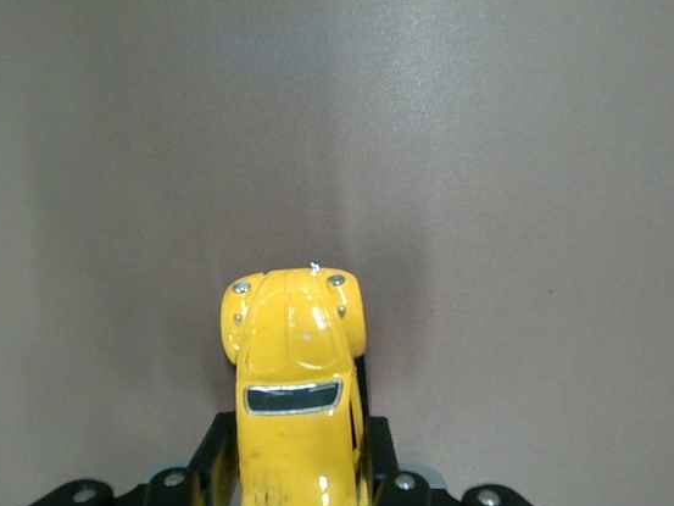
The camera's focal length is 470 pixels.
The distance between the lens and pixel x=232, y=76 is 17.0 centimeters.
By my estimate, pixel x=544, y=185 is 17.0 centimeters from the camera.
The z-distance from the camera to pixel x=300, y=149 is 17.0 centimeters.
The distance from the camera to pixel x=115, y=28 is 17.0 centimeters.
The camera is separated from pixel x=324, y=61 by 17.0 centimeters.
Pixel x=354, y=267 has a depth from the camera of 17.0 centimeters.
From pixel x=232, y=76 to pixel x=521, y=276 it is 12.6 centimeters.
